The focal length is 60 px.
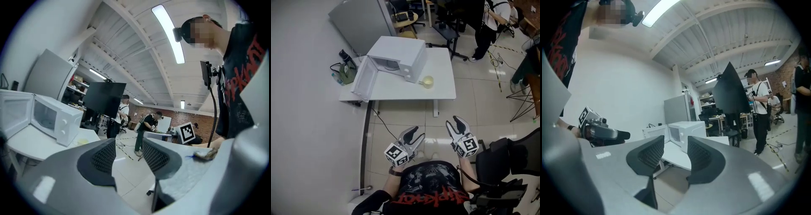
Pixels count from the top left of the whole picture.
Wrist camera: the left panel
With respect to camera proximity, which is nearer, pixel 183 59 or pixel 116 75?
pixel 183 59

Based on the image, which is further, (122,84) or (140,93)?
(140,93)

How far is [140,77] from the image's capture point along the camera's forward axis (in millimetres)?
2740

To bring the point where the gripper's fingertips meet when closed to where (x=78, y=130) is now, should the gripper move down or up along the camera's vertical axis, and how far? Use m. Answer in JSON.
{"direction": "down", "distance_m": 0.243}

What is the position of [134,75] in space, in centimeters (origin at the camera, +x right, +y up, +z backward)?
(-4.3, 144.8, -268.9)

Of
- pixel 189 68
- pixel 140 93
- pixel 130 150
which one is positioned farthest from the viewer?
pixel 140 93

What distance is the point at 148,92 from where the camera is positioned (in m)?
4.001

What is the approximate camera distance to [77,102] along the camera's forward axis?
226.1 cm

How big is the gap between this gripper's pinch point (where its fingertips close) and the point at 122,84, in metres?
1.235

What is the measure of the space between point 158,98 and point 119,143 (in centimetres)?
360.4

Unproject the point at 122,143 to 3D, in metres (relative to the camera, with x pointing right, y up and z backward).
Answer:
(-0.494, -1.490, -2.314)

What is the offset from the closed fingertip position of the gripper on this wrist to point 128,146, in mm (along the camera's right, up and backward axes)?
(-258, -1505, -2115)

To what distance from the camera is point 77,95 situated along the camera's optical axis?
2.176 m

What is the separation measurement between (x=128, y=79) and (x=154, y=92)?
1699mm

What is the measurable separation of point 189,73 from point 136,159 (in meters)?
3.151

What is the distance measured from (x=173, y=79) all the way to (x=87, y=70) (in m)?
4.267

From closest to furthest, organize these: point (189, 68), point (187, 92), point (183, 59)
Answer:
1. point (183, 59)
2. point (189, 68)
3. point (187, 92)

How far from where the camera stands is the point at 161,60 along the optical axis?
5.201 feet

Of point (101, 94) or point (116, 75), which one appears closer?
point (101, 94)

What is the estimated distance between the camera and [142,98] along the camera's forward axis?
5.068 m

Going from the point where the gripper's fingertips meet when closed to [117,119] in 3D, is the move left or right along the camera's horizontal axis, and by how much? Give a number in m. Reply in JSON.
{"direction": "left", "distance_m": 0.458}

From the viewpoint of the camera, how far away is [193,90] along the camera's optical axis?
7.203 ft

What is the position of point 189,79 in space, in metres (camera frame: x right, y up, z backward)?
(1.953, 0.996, -1.751)

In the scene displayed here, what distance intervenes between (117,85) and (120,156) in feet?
6.090

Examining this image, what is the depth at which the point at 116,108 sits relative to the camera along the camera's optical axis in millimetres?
1152

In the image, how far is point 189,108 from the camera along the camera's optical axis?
3.658m

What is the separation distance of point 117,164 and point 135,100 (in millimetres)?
4255
